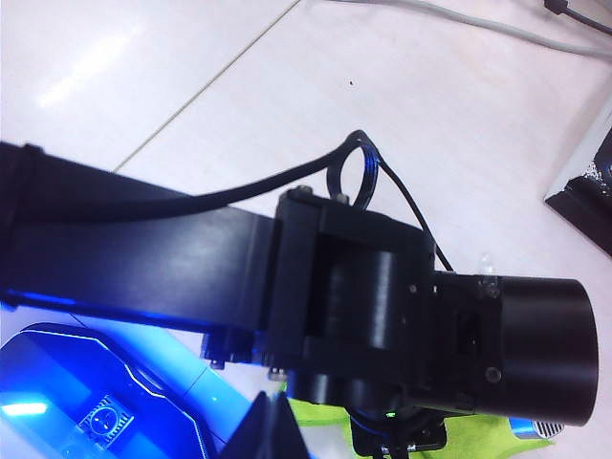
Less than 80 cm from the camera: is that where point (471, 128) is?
Yes.

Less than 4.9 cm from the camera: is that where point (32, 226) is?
No.

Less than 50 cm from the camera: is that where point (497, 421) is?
Yes.

